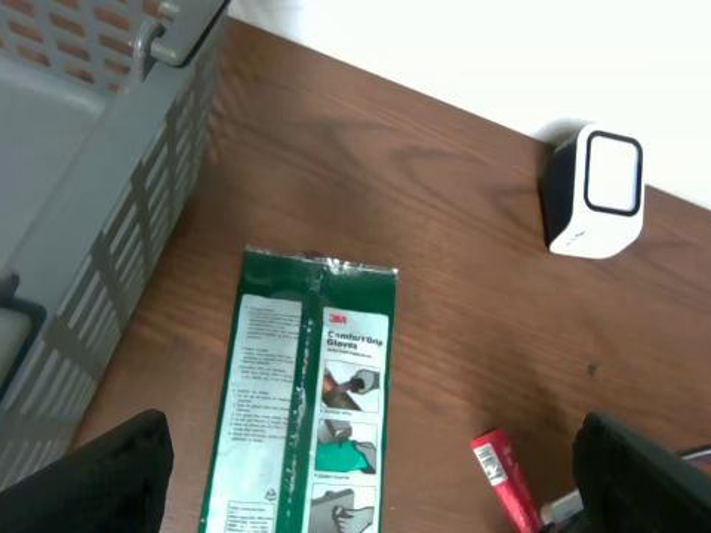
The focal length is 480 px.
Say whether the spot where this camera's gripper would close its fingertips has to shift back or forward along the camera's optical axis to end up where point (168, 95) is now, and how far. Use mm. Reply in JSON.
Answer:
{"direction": "forward", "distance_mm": 151}

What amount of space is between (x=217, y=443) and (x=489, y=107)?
458mm

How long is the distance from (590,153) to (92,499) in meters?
0.518

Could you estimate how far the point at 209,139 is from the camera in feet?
1.536

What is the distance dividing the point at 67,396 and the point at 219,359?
13.9 centimetres

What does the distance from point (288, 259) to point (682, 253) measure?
48.8 cm

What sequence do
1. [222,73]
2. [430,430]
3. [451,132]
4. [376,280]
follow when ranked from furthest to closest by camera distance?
[451,132], [222,73], [376,280], [430,430]

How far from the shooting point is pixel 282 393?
1.310 feet

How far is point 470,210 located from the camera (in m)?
0.519

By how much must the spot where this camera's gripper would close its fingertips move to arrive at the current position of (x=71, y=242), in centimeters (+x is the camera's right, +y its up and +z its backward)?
(-12.3, 4.4, -11.3)

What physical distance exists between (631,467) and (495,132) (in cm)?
54.6

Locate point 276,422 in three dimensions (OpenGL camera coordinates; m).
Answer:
(-0.064, -0.126, -0.390)

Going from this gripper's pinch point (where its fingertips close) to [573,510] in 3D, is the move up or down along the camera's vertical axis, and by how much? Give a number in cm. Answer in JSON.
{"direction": "down", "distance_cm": 12.8}

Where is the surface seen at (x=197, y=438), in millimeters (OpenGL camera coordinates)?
(-121, -133, -372)

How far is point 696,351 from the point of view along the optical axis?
53.3 cm

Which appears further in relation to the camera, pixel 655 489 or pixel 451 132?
pixel 451 132

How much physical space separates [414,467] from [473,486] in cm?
5.7

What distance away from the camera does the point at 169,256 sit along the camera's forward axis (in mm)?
418

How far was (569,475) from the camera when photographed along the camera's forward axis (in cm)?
44.0

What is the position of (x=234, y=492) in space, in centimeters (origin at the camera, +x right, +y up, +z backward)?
(-9.1, -17.0, -36.4)

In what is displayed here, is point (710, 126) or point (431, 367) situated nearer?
point (431, 367)

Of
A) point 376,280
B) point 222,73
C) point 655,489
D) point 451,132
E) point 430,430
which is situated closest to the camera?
point 655,489

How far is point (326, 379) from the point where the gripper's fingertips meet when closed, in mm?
325

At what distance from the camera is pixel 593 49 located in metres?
0.461

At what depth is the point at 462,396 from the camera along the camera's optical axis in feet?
1.447

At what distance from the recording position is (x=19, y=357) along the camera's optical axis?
180mm

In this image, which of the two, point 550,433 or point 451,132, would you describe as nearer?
point 550,433
